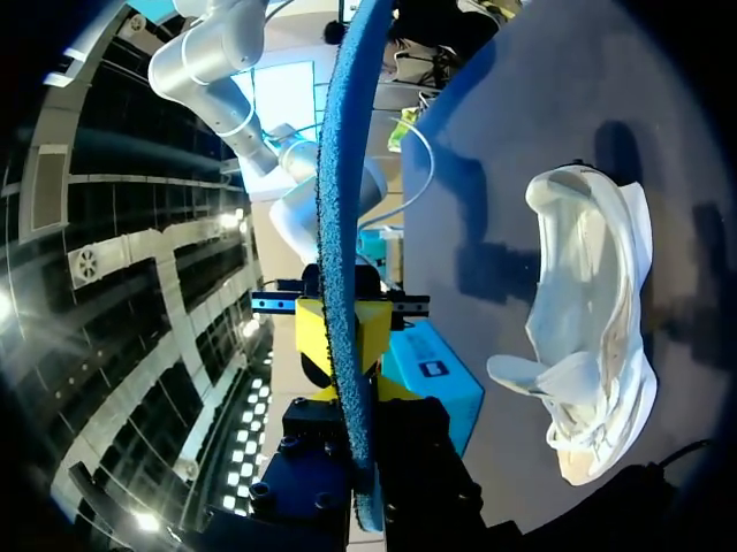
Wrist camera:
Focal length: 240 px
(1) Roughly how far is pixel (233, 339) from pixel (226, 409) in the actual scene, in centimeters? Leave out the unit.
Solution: 199.2
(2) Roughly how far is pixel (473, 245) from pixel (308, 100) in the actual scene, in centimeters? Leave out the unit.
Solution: 165.5
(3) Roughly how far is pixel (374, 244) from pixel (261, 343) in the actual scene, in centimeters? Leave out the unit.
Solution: 607.7
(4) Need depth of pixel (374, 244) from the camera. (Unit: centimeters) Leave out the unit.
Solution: 167.6
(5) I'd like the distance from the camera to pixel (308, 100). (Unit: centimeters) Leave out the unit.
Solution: 135.4
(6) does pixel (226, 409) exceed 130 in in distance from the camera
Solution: yes
